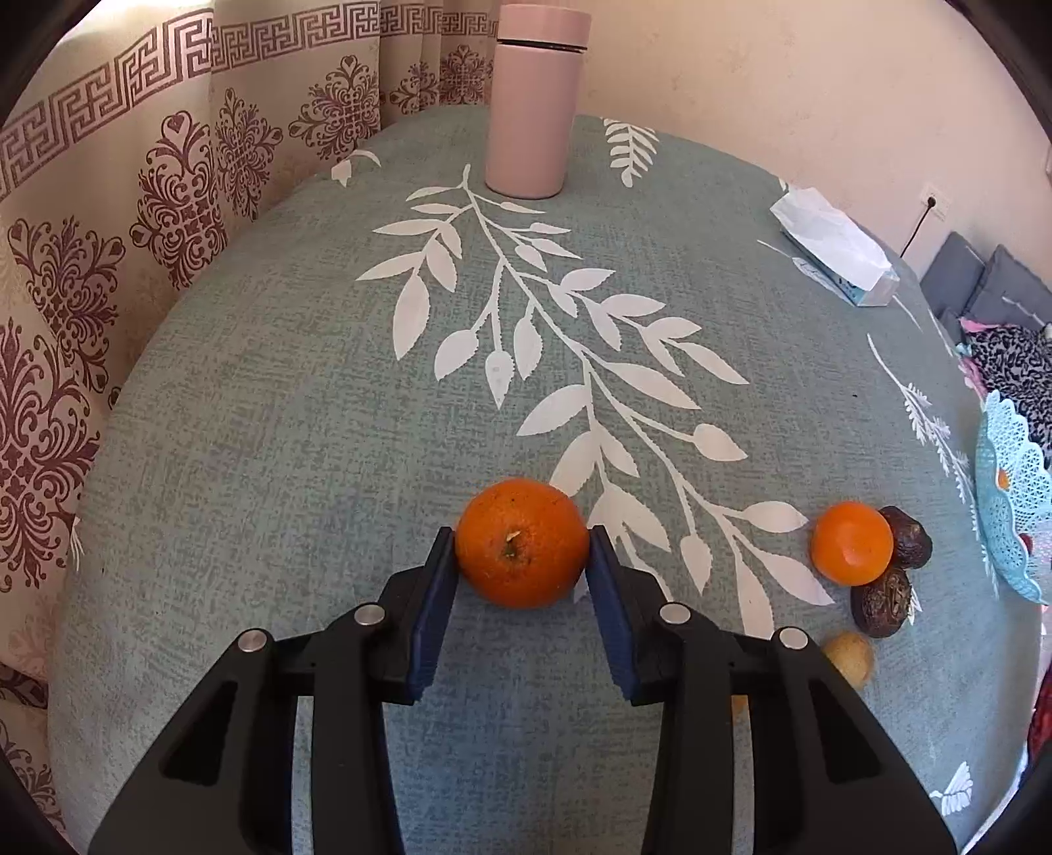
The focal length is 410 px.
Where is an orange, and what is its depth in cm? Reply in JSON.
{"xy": [523, 551], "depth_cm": 10.1}
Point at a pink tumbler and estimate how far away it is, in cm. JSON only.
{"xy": [536, 99], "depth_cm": 20.7}
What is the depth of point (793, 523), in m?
0.15
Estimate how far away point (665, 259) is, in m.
0.24
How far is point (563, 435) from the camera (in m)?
0.16
